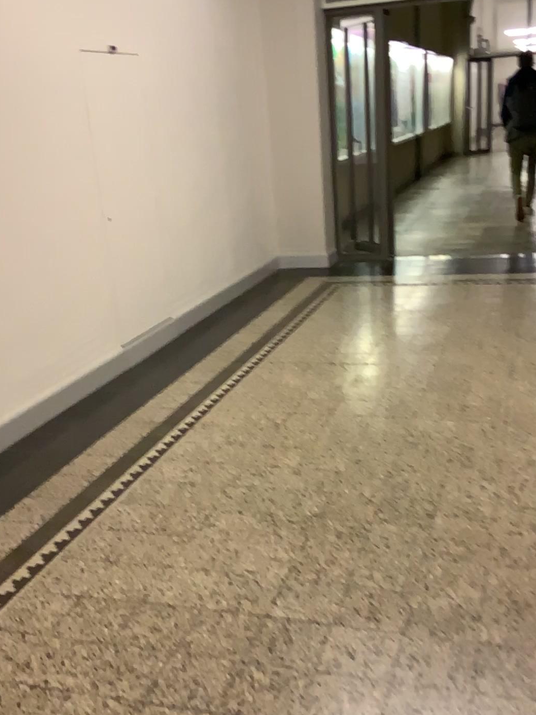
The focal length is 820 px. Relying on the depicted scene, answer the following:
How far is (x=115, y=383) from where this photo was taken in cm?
448

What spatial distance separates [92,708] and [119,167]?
3477mm

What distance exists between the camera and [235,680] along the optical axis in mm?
2074

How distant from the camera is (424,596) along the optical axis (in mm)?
2368

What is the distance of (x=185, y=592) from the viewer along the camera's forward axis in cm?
248

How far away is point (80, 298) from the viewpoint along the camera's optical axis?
4465mm

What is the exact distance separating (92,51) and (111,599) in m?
3.20

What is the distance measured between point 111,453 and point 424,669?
190 cm

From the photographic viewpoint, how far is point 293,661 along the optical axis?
2.13 meters

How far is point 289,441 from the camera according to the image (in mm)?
3543

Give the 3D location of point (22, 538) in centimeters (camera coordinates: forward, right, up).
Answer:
(290, -87, -64)

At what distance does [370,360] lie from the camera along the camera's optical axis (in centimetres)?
450

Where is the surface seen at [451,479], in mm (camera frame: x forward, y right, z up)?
(3080, 696, -465)

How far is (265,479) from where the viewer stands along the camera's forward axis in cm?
320

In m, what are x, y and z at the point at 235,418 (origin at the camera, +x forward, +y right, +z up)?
(3.84, -0.15, -0.29)

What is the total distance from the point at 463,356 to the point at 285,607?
245 cm
